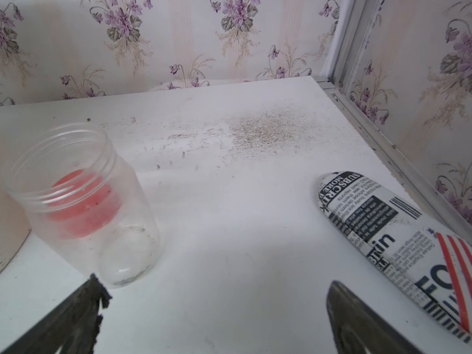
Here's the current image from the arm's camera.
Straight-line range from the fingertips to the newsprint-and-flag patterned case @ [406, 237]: nineteen centimetres.
